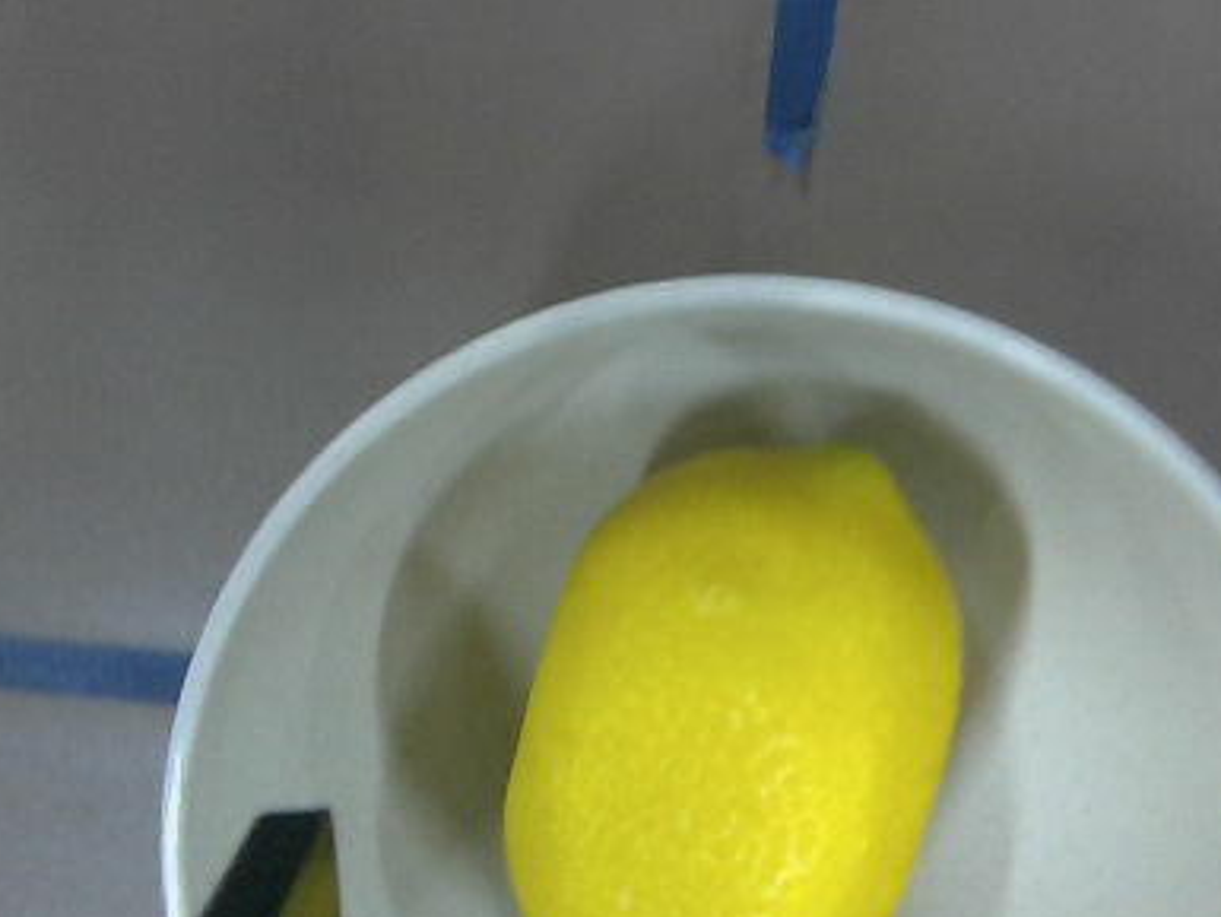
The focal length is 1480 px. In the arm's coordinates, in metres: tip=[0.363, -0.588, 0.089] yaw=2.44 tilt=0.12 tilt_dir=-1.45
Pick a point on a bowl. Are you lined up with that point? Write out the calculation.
Bowl: pixel (1149, 674)
Spot straight below the gripper: (779, 739)
Gap right in the image ≈ 0.054 m
Gap up in the image ≈ 0.001 m
Image right, in the arm's axes = (cos(yaw), sin(yaw)) = (cos(2.44), sin(2.44)) = (-0.764, 0.645)
Image up, in the arm's axes = (-sin(yaw), cos(yaw)) = (-0.645, -0.764)
Move = gap right * image right + gap up * image up = 0.054 * (-0.764, 0.645) + 0.001 * (-0.645, -0.764) = (-0.042, 0.034) m
Target = tip + move = (0.363, -0.588) + (-0.042, 0.034) = (0.321, -0.554) m
Distance to move = sqrt((-0.042)^2 + 0.034^2) = 0.054 m
Lined up (within 0.02 m)? 0.054 >= 0.02, so no
